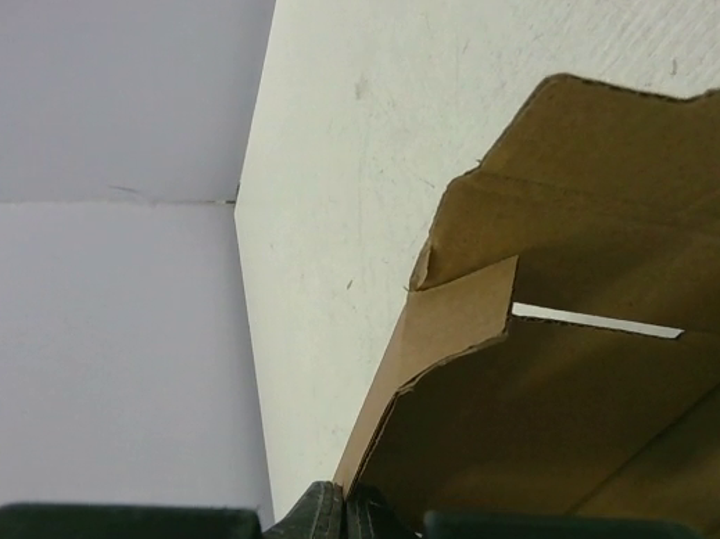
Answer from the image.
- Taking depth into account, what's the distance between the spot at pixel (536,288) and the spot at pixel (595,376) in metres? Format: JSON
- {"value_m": 0.033}
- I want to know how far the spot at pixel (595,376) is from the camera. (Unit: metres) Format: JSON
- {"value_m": 0.131}
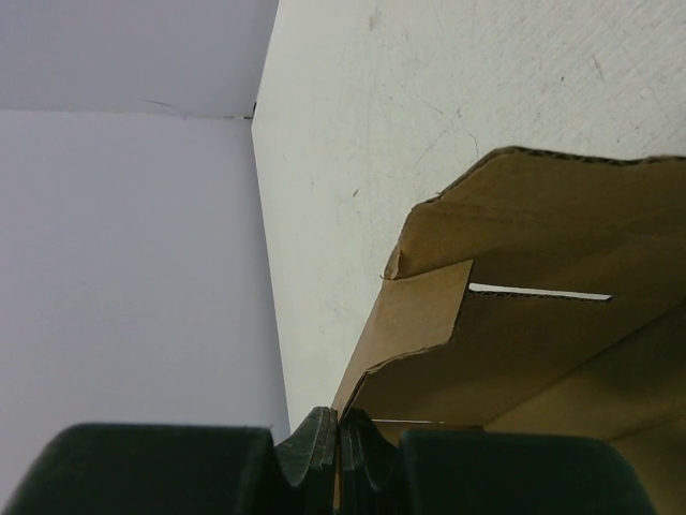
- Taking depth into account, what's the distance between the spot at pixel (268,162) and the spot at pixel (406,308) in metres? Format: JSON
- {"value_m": 0.648}
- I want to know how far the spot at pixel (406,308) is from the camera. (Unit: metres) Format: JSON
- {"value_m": 0.099}
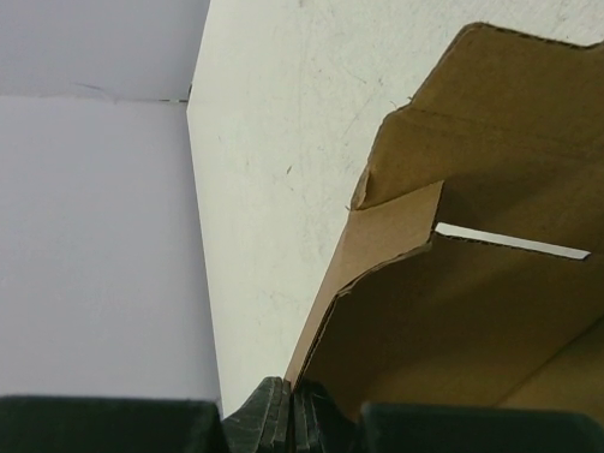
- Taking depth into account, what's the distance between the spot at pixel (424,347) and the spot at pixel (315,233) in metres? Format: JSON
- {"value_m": 0.192}
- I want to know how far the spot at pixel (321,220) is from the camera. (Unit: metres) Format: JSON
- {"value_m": 0.326}
